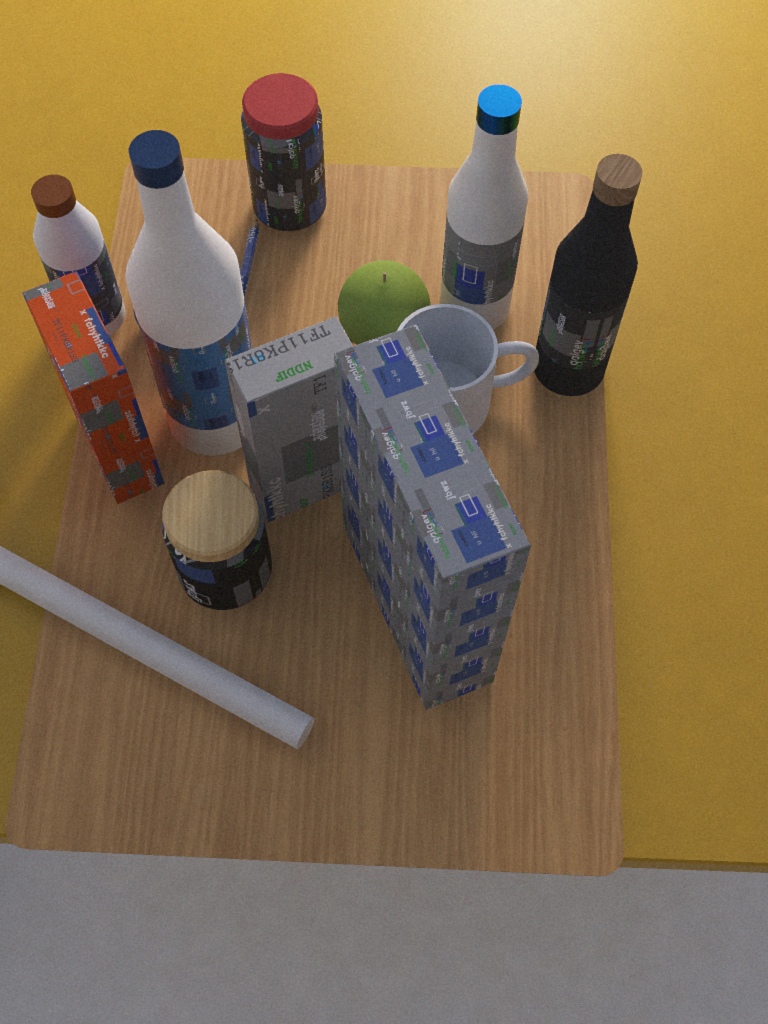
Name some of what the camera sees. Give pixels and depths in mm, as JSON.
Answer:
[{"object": "box", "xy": [290, 417], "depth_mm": 816}]

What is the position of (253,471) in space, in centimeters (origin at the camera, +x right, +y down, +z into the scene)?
(-9.6, -3.0, 89.0)

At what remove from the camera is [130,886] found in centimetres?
171.7

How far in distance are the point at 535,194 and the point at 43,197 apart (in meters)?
0.44

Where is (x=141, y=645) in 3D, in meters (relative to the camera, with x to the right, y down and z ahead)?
(-0.173, 0.095, 0.863)

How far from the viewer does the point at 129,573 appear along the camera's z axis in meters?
0.91

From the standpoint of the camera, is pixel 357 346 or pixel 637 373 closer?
pixel 357 346

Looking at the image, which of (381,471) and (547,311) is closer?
(381,471)

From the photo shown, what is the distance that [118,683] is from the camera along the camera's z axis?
87.6 centimetres

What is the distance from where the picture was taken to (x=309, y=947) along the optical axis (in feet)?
5.52

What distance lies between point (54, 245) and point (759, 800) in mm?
652

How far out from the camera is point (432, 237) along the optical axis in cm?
105.9

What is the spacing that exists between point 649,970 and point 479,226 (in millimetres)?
1188

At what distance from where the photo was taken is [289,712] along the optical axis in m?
0.84

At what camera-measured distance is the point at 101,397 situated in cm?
81.4

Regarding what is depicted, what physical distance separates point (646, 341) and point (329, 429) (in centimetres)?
31.6

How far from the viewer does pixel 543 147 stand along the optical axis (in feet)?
3.63

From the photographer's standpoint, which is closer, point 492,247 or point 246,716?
point 246,716
